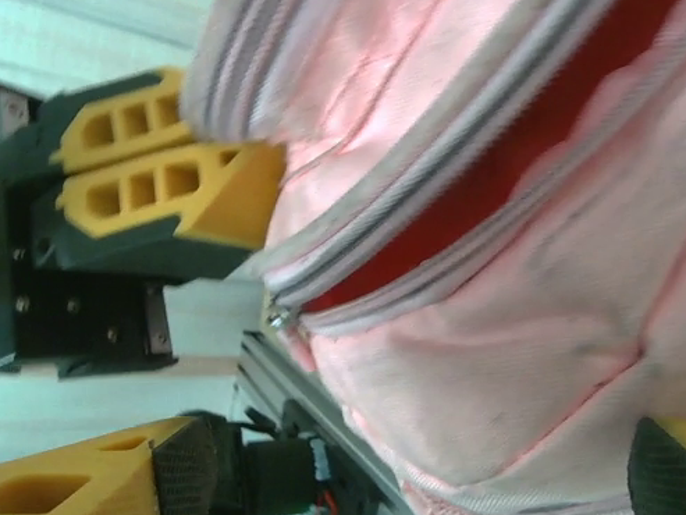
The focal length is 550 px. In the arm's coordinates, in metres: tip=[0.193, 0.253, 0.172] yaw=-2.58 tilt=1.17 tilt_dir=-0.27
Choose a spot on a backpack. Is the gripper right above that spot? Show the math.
Backpack: at (569, 217)
Going straight down, the gripper lands at: (528, 448)
Offset right in the picture ≈ 0.026 m
Offset up in the picture ≈ 0.037 m
Picture right, in the arm's axes = (cos(yaw), sin(yaw)) = (cos(-2.58), sin(-2.58)) = (-0.846, -0.533)
Picture up, in the arm's axes = (-sin(yaw), cos(yaw)) = (0.533, -0.846)
Move = offset right × picture right + offset up × picture up = 0.026 × (-0.846, -0.533) + 0.037 × (0.533, -0.846) = (-0.002, -0.045) m
Target = tip + move = (0.193, 0.253) + (-0.002, -0.045) = (0.191, 0.208) m
Distance to move = √((-0.002)² + (-0.045)²) = 0.045 m
Lined up (within 0.02 m)? 0.045 ≥ 0.02, so no
